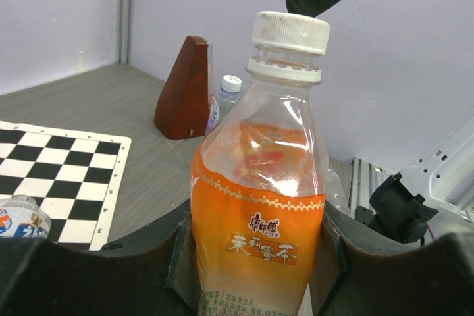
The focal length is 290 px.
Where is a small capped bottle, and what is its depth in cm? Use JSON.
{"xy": [225, 99], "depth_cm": 47.4}
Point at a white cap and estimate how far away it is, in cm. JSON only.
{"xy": [291, 31], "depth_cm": 9.9}
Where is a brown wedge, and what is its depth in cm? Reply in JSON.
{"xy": [184, 89], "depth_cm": 55.0}
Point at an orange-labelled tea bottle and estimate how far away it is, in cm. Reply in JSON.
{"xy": [259, 224], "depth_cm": 9.1}
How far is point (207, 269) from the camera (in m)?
0.095
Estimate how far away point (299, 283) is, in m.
0.094
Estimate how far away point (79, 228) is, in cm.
38.0
